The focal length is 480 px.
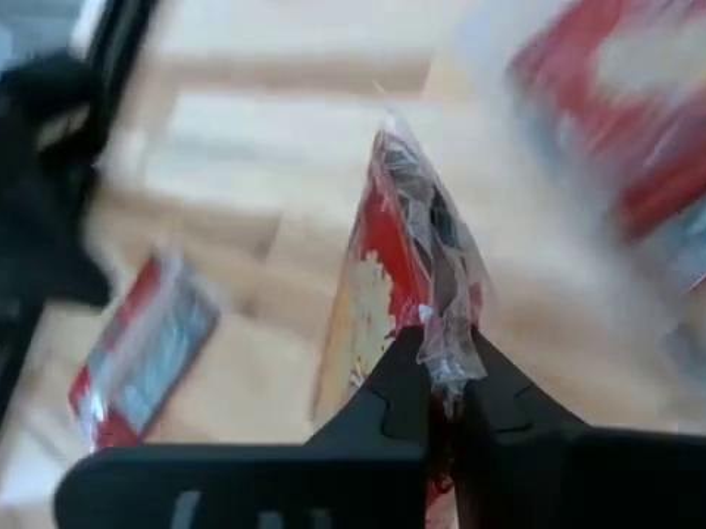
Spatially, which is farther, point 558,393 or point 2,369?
point 2,369

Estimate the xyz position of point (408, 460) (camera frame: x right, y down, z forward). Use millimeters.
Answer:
(4, 15, 37)

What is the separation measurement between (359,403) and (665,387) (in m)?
0.21

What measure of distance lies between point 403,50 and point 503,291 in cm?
20.7

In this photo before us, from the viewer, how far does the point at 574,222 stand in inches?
10.28

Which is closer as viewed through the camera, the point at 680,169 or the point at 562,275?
the point at 680,169

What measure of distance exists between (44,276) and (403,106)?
0.833ft

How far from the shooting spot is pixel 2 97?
21.4 centimetres

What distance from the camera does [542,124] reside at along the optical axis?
28.7cm

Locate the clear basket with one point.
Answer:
[697, 147]

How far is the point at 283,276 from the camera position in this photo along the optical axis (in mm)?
377

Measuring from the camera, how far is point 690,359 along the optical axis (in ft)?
0.70

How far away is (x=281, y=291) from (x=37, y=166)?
0.20 metres

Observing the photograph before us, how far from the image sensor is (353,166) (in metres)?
0.36

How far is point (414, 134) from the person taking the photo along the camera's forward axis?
340 millimetres

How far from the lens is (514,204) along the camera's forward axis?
0.28 metres

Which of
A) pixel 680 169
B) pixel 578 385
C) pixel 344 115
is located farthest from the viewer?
pixel 344 115

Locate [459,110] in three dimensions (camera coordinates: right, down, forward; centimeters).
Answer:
(7.3, -10.5, 32.3)
